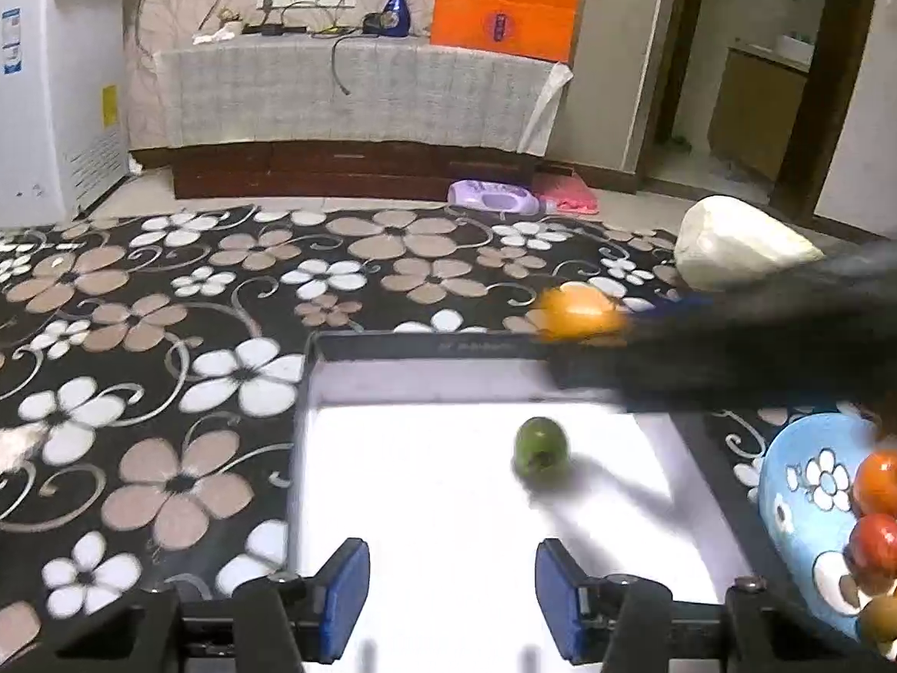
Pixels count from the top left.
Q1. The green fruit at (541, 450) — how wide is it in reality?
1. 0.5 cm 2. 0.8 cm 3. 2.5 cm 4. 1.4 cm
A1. 3. 2.5 cm

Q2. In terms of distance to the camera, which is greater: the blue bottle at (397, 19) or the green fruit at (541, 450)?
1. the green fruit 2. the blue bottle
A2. 2. the blue bottle

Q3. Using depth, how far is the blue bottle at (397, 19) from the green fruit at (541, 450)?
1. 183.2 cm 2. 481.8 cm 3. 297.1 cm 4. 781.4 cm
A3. 1. 183.2 cm

